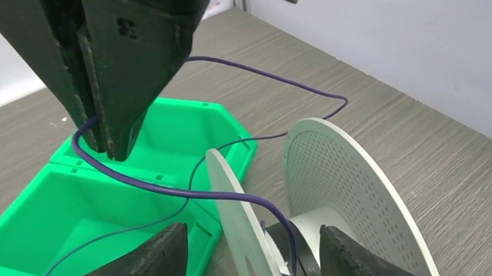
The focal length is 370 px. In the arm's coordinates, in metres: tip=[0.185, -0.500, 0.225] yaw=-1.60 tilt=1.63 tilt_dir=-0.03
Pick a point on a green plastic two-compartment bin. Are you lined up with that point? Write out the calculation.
Green plastic two-compartment bin: at (15, 227)
Going straight down, the gripper lands at: (253, 240)
Error right in the picture ≈ -0.222 m
Error up in the picture ≈ 0.116 m
Picture right, in the arm's axes = (cos(yaw), sin(yaw)) = (cos(-1.60), sin(-1.60)) = (-0.029, -1.000)
Picture up, in the arm's axes = (-sin(yaw), cos(yaw)) = (1.000, -0.029)
Move = error right × picture right + error up × picture up = -0.222 × (-0.029, -1.000) + 0.116 × (1.000, -0.029) = (0.122, 0.219) m
Goal = tip + move = (0.185, -0.500) + (0.122, 0.219) = (0.307, -0.281) m
Distance to move = √(0.122² + 0.219²) = 0.251 m
Lined up (within 0.02 m)? 0.251 ≥ 0.02, so no
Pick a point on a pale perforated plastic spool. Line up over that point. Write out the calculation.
Pale perforated plastic spool: at (350, 197)
Going straight down, the gripper lands at: (253, 240)
Error right in the picture ≈ 0.053 m
Error up in the picture ≈ 0.050 m
Picture right, in the arm's axes = (cos(yaw), sin(yaw)) = (cos(-1.60), sin(-1.60)) = (-0.029, -1.000)
Picture up, in the arm's axes = (-sin(yaw), cos(yaw)) = (1.000, -0.029)
Move = error right × picture right + error up × picture up = 0.053 × (-0.029, -1.000) + 0.050 × (1.000, -0.029) = (0.048, -0.054) m
Goal = tip + move = (0.185, -0.500) + (0.048, -0.054) = (0.233, -0.554) m
Distance to move = √(0.048² + (-0.054)²) = 0.072 m
Lined up before the move (within 0.02 m)? 0.072 ≥ 0.02, so no
